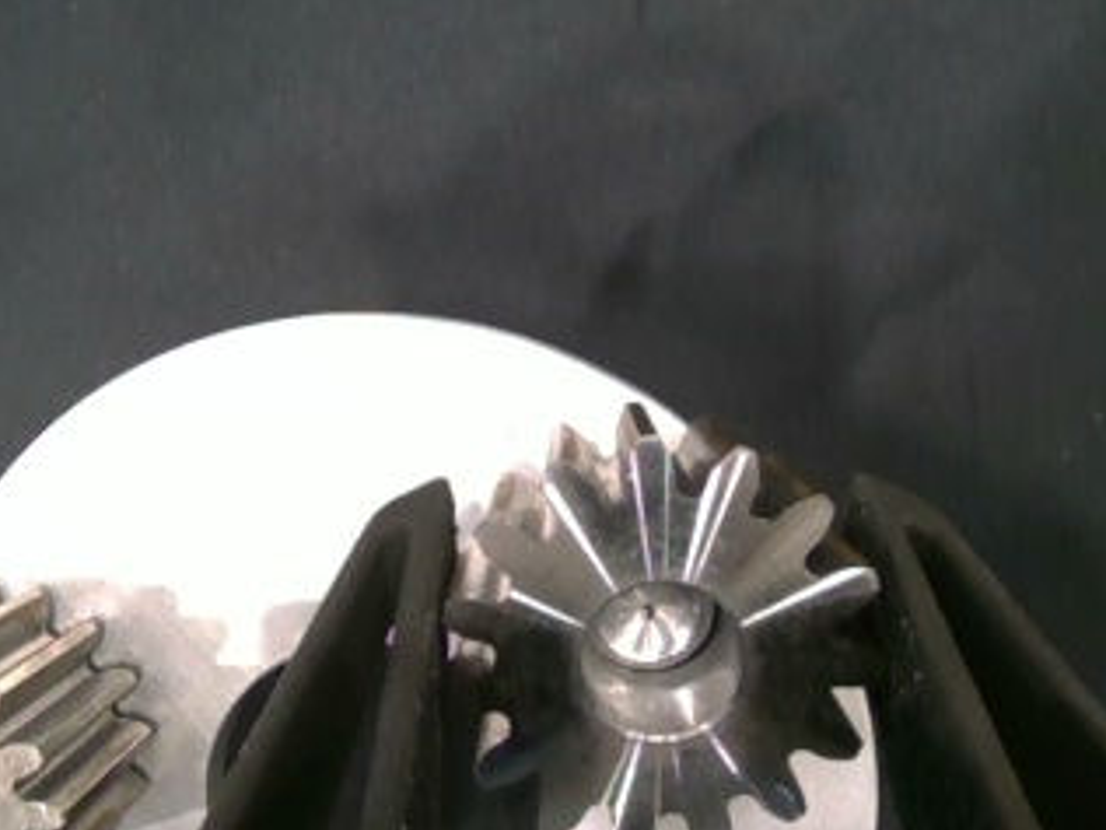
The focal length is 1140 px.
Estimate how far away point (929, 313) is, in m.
0.143
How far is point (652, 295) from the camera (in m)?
0.146
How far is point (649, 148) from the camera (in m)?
0.142
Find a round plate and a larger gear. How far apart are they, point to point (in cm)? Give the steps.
Round plate: at (180, 509), depth ≈ 14.8 cm
Larger gear: at (652, 614), depth ≈ 10.1 cm
Gap across the image ≈ 5.8 cm
Depth gap = 14.8 - 10.1 = 4.7 cm
Distance = √(gap across the image² + depth gap²) = √(5.8² + 4.7²) = 7.5 cm
